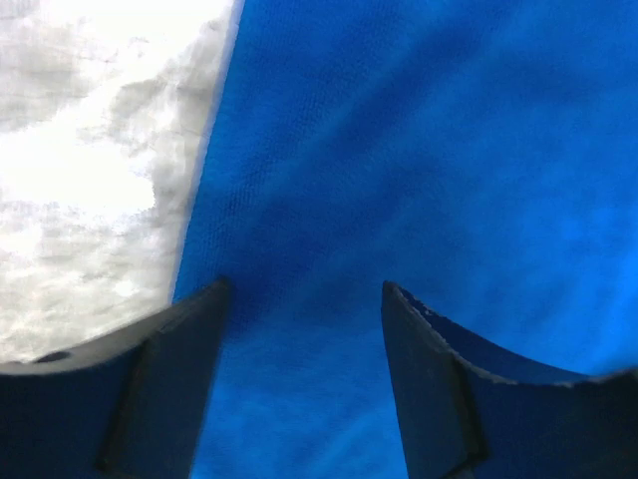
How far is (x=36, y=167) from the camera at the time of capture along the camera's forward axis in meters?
0.122

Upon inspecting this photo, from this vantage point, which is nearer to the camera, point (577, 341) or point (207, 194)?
point (207, 194)

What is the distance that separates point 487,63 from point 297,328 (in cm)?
12.2

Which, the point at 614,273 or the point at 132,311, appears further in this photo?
the point at 614,273

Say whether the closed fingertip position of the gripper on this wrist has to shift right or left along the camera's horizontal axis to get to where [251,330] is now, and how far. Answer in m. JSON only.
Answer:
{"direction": "left", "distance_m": 0.021}

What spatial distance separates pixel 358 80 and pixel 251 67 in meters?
0.034

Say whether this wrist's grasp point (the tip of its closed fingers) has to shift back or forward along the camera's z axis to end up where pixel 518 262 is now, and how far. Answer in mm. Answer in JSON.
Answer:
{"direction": "forward", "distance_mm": 23}

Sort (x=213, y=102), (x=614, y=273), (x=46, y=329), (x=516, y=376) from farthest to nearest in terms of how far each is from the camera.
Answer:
(x=614, y=273)
(x=46, y=329)
(x=213, y=102)
(x=516, y=376)

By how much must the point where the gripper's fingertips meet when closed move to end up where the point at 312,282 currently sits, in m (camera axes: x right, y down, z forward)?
(0.004, -0.001, 0.008)

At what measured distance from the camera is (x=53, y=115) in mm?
117

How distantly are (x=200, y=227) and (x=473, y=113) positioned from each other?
10.5cm

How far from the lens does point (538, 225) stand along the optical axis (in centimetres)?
16.5

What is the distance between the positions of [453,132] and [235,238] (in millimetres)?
88

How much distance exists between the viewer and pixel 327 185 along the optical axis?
0.140 metres

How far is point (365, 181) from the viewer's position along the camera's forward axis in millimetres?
142

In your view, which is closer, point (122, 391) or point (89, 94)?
point (122, 391)

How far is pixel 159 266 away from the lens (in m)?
0.144

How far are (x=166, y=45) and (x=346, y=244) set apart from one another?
0.294 ft

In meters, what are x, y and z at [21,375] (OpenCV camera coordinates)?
(-0.038, 0.017, 0.049)

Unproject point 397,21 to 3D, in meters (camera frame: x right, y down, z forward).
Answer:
(0.025, -0.068, 0.120)

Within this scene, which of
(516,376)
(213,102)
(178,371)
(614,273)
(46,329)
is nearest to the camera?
(516,376)

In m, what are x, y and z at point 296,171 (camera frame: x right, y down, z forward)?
(-0.007, -0.025, 0.136)

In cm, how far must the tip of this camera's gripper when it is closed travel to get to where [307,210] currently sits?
3.0

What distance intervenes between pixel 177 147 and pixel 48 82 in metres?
0.039

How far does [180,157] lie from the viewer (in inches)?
5.06

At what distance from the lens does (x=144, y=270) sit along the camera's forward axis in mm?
143

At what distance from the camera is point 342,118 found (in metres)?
0.131
